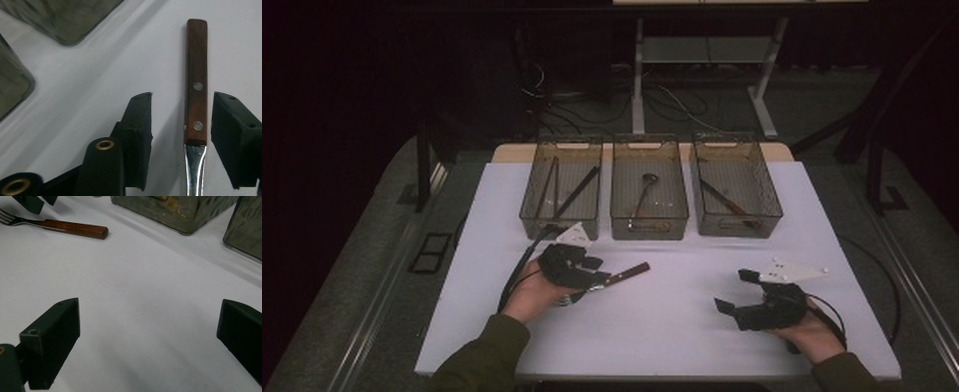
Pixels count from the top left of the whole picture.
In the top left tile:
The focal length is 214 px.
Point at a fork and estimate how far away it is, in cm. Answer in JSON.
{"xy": [195, 106], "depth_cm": 13.1}
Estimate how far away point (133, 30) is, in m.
0.17
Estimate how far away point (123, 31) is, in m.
0.16
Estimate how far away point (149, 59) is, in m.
0.15
